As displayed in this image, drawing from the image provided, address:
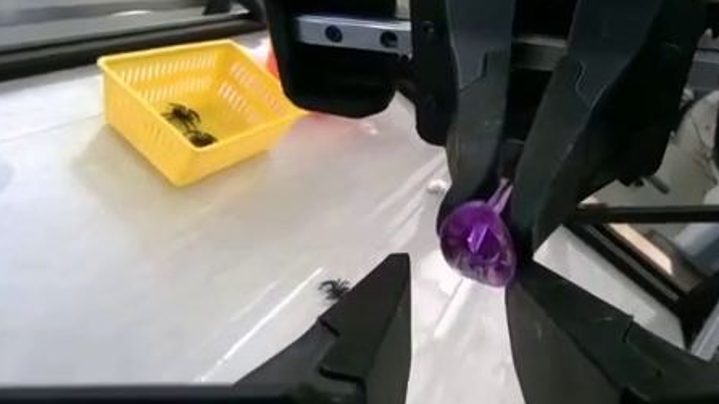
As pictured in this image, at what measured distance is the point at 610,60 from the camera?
11.6cm

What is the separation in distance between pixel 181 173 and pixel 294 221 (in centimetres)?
10.6

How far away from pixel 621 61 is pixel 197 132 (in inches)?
16.97

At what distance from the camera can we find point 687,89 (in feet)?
0.46

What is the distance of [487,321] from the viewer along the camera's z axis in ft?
1.68

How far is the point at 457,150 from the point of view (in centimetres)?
11.1

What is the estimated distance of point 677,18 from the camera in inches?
4.61

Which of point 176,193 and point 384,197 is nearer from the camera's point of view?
point 176,193

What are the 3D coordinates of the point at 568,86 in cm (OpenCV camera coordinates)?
(4.7, -2.6, 11.3)

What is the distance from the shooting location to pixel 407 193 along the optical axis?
1.979 ft

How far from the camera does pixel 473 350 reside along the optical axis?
0.47 meters

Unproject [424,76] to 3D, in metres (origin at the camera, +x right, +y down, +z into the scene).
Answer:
(0.020, -0.038, 0.155)

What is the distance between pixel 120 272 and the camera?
0.37m

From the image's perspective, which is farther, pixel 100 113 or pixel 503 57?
pixel 100 113

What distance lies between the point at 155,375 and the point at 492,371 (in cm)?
28.4

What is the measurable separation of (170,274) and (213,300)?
0.115ft

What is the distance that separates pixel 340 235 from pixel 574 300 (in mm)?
420

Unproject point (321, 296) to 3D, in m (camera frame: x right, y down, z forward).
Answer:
(-0.030, 0.077, 0.435)

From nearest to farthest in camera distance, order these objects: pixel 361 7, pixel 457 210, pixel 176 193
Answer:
pixel 457 210, pixel 361 7, pixel 176 193

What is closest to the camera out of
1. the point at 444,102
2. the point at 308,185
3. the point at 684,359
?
the point at 684,359

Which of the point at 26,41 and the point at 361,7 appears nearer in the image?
the point at 361,7

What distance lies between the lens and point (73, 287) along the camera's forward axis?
345mm

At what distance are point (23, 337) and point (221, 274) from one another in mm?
127
